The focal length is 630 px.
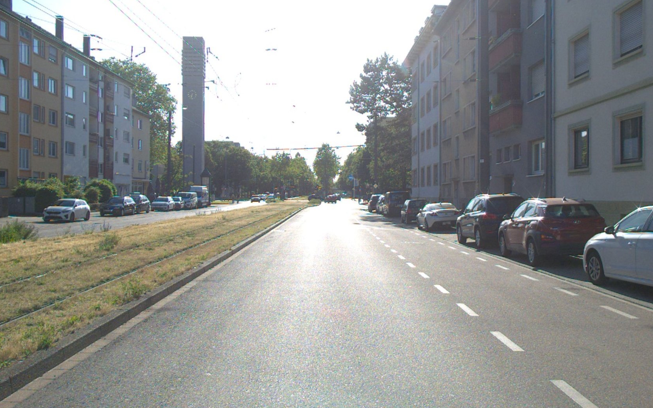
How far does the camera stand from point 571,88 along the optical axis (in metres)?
23.3

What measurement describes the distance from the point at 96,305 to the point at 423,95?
5243 cm

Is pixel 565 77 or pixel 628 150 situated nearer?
pixel 628 150

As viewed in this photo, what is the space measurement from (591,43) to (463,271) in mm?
11483

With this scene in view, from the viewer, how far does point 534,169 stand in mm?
28055

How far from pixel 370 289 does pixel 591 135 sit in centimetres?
1365

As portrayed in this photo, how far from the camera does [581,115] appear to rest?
73.7ft

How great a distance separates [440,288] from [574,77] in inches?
574

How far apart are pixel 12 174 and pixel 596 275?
51663 mm

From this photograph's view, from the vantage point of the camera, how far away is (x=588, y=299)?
36.4ft

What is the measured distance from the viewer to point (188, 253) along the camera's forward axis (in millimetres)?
16807

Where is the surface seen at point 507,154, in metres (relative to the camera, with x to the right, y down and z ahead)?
(9.13, -2.36, 31.72)

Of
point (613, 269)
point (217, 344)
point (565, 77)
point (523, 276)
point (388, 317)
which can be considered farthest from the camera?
point (565, 77)

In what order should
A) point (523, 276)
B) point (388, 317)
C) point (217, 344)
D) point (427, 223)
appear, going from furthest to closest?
point (427, 223)
point (523, 276)
point (388, 317)
point (217, 344)

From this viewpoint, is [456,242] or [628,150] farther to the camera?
[456,242]

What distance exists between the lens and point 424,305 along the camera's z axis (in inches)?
385

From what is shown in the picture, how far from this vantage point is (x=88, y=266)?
1376 centimetres

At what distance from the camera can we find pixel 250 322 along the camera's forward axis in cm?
822

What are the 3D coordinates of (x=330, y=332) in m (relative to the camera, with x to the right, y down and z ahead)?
(0.05, 1.49, 7.75)

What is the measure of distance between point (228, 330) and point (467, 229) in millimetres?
15606

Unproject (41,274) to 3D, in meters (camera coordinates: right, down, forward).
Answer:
(-5.46, 1.28, 12.30)

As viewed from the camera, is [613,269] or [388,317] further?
[613,269]

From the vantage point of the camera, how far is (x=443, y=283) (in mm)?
12250
